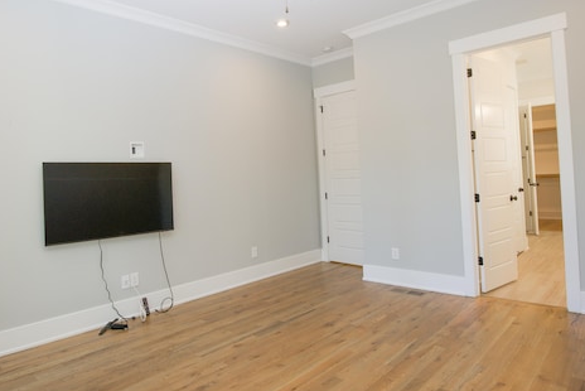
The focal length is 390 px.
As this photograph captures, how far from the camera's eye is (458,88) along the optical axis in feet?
13.0

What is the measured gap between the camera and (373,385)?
249cm

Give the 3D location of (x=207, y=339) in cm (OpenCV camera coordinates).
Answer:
(-70, 116, 322)

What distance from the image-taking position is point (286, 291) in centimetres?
443

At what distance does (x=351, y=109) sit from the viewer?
5.41 metres

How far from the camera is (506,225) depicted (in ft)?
14.4

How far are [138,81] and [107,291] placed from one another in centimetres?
204

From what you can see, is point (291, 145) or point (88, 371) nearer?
point (88, 371)

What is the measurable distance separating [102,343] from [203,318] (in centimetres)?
88

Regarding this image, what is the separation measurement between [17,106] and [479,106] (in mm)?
4321

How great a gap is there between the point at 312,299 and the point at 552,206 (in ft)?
24.8

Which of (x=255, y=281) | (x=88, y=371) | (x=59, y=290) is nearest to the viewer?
(x=88, y=371)

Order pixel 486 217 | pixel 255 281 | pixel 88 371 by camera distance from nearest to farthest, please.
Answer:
pixel 88 371
pixel 486 217
pixel 255 281

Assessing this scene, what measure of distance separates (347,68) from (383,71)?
105cm

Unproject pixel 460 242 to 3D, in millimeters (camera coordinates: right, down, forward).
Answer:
(1679, 461, 4077)

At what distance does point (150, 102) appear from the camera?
3860 mm

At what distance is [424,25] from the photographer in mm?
4127

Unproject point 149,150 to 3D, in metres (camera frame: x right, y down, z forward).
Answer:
(-1.45, -0.46, 3.86)

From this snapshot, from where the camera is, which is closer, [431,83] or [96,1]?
[96,1]

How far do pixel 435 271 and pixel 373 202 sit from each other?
3.25 ft

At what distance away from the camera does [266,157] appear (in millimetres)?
5062

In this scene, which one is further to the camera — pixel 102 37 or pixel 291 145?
pixel 291 145

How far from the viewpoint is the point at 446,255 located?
13.7ft
